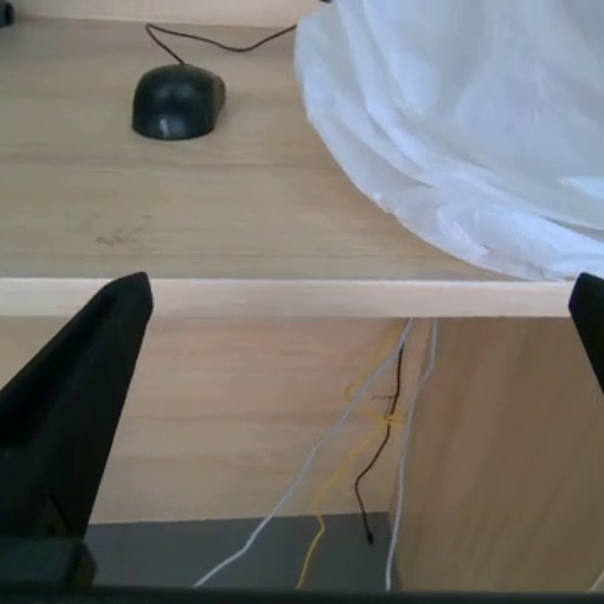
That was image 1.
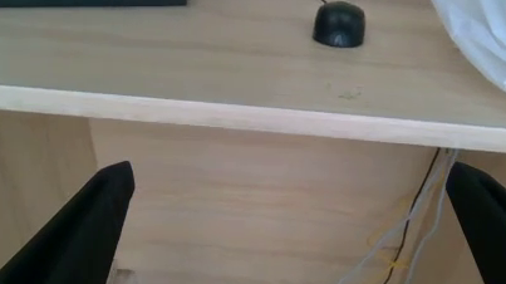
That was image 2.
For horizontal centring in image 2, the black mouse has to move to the left.
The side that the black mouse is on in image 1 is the left.
